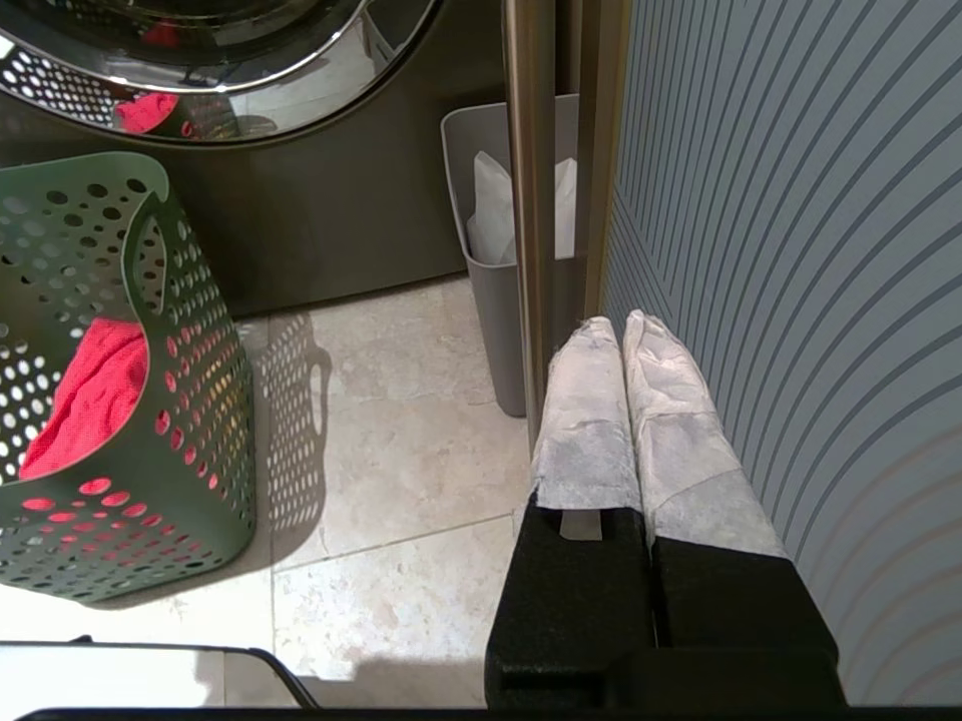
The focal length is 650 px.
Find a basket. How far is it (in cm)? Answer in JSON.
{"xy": [174, 481], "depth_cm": 58.6}
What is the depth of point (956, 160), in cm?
17.2
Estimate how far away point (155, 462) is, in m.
0.554
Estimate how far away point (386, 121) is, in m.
0.739
